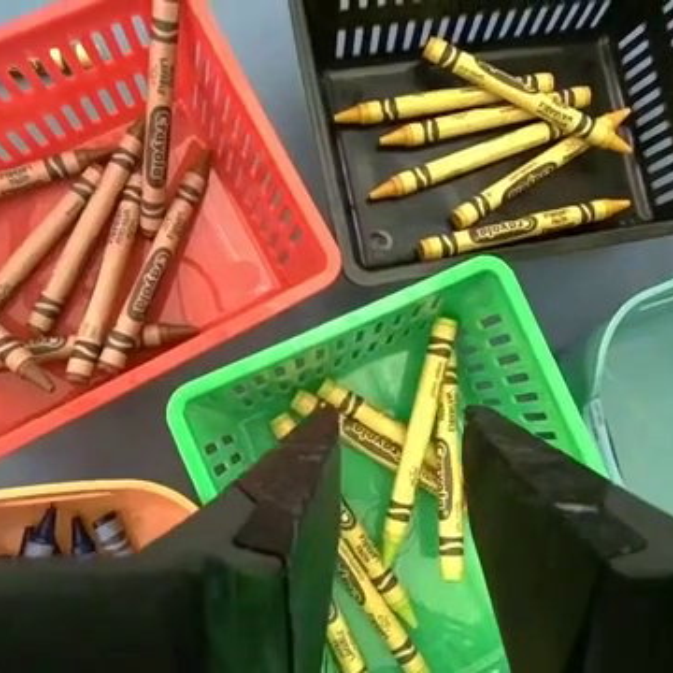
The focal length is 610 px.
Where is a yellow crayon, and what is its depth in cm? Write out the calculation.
Location: (481, 73)
Edge pixels: (425, 46), (630, 150)
Size in the image = √((630 - 425)² + (150 - 46)²) = 230 px
True size ≈ 9.5 cm
Depth = focal length · true size / size in the image = 610 · 9.5 / 230 = 25.2 cm
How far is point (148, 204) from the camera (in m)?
0.22
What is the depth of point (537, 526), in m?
0.08
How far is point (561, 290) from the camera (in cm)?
25.0
